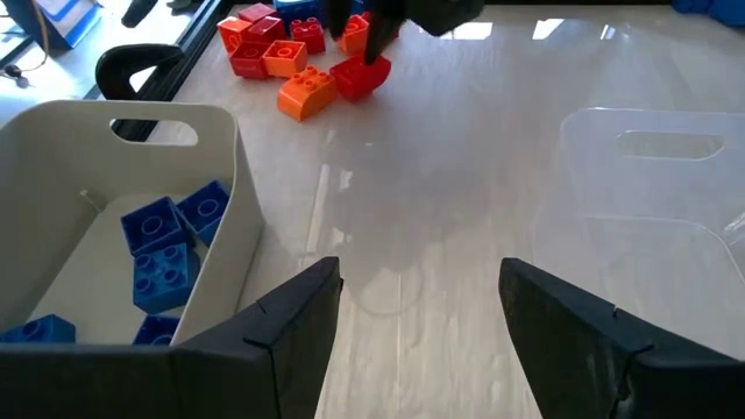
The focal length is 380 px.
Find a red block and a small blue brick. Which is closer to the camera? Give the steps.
Red block: pixel (361, 77), depth: about 32.9 cm
Small blue brick: pixel (167, 268), depth: about 22.2 cm
Comparison: 22.2 < 32.9
Closer to the camera: small blue brick
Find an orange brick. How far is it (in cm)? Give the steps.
Position in the image: (306, 94)
Edges: (287, 113), (327, 73)
Size in pixels = sqrt((327 - 287)^2 + (113 - 73)^2) = 57 px
Physical size: about 4.9 cm
Distance from the camera = focal length * physical size / size in pixels = 380 * 4.9 / 57 = 32.7 cm
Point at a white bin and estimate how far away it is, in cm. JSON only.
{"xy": [82, 176], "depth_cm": 25.4}
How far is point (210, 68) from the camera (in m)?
0.39
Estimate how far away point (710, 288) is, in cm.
22.6
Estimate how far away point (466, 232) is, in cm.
25.7
